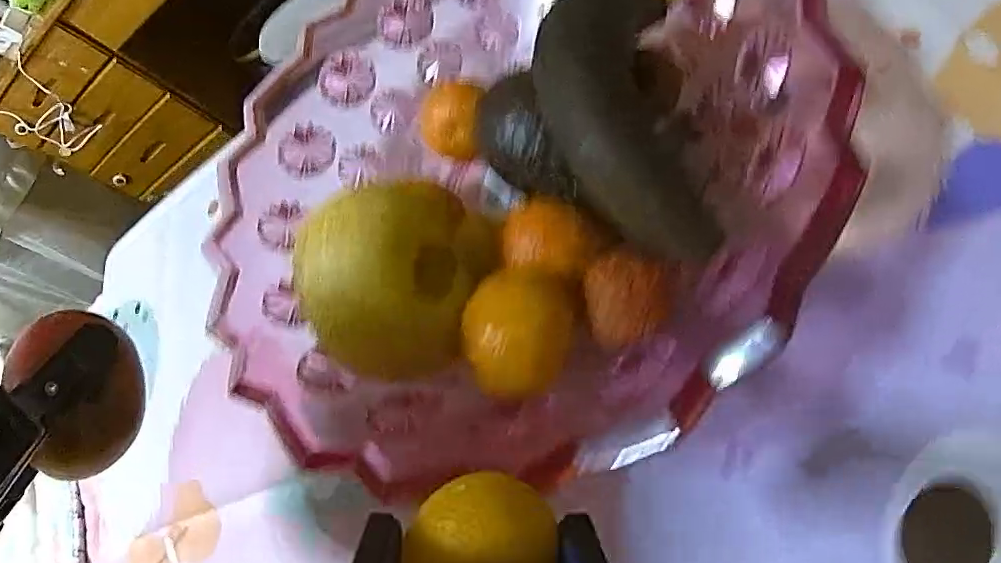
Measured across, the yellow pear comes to 0.06 metres.
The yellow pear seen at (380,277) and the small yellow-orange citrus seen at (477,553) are 0.11 metres apart.
